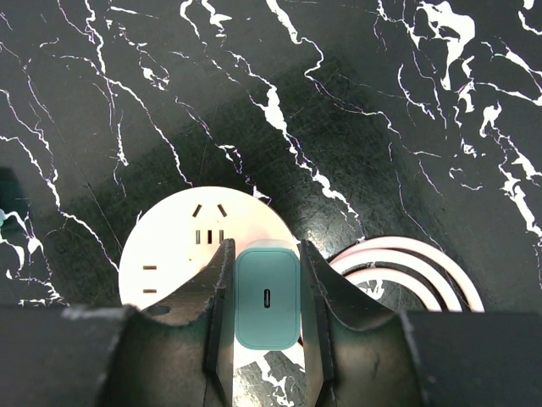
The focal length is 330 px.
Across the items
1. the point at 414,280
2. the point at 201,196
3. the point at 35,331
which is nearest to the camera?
the point at 35,331

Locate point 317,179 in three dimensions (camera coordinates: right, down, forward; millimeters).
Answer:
(27, -17, 208)

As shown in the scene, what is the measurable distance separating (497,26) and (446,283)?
0.166 m

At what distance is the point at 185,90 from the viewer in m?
0.210

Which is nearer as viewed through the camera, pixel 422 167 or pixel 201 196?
pixel 201 196

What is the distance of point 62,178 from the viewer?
20.9 centimetres

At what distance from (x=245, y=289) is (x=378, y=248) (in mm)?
103

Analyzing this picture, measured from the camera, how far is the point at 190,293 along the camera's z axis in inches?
3.47

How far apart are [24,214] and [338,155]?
0.664 ft

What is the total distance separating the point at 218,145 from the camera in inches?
8.23

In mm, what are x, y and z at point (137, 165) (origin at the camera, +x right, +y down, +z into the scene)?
(-87, -26, 209)

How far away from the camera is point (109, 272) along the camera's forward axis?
0.207 meters

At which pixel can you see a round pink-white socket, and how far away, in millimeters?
[179, 246], 178 millimeters

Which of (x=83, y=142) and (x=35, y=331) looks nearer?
(x=35, y=331)

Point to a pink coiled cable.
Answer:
(415,267)

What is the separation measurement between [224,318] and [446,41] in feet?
0.726

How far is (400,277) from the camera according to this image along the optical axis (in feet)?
0.665

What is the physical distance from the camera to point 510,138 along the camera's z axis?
8.18 inches

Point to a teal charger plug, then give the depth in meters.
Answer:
(267, 298), 0.133 meters

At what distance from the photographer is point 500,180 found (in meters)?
0.207
